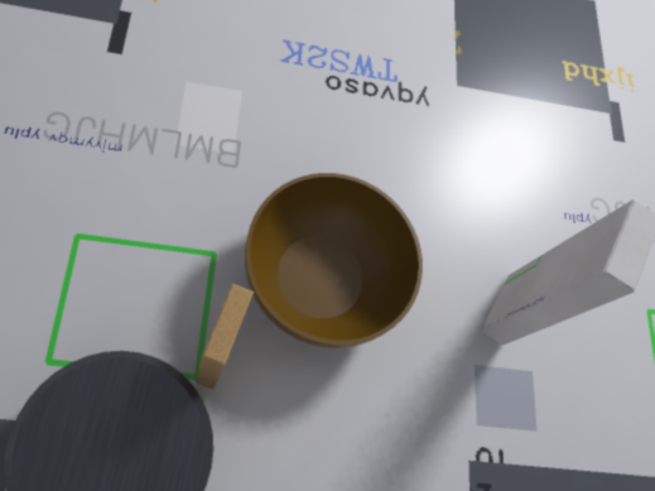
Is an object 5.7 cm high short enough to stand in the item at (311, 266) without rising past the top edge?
no

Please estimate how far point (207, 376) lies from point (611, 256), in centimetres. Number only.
18.0

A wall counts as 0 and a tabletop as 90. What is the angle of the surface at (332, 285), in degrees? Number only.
90

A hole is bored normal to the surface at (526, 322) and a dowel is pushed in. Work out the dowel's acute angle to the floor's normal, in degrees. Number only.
90

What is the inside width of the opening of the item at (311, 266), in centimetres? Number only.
8.5

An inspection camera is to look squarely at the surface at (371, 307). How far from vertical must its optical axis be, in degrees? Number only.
43

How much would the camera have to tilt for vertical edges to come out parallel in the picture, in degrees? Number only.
66

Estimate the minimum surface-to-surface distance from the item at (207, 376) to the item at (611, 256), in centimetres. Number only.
13.7

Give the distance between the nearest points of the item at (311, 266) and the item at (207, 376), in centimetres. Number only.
0.9

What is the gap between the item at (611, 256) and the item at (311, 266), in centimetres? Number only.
5.1

